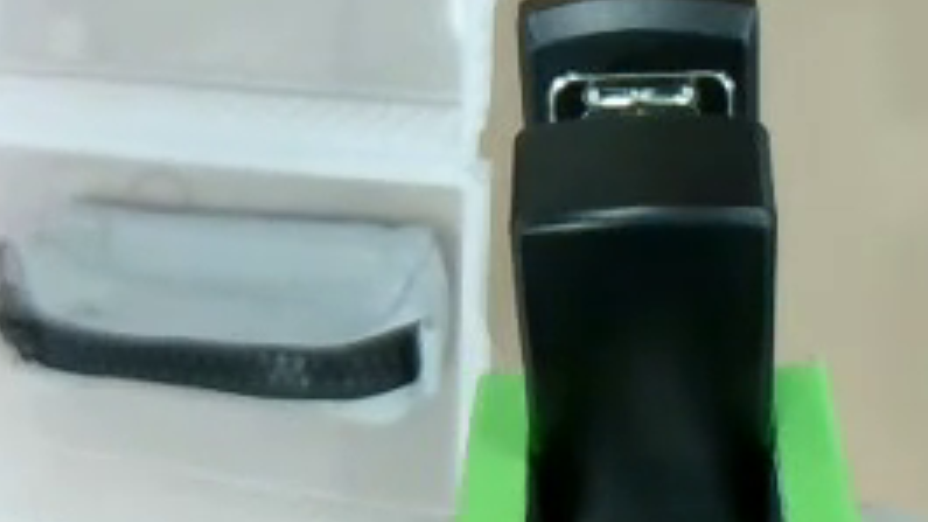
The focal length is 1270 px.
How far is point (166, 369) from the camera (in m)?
0.500
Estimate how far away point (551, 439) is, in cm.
12.5
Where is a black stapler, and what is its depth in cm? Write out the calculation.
Pixel: (646, 383)
Opposite edges: (527, 384), (772, 378)
Apparent span = √((772 - 527)² + (384 - 378)²) = 245 px
True span ≈ 2.4 cm
Distance from the camera = focal length × true span / apparent span = 1270 × 2.4 / 245 = 12.4 cm
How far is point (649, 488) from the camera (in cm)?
12.8
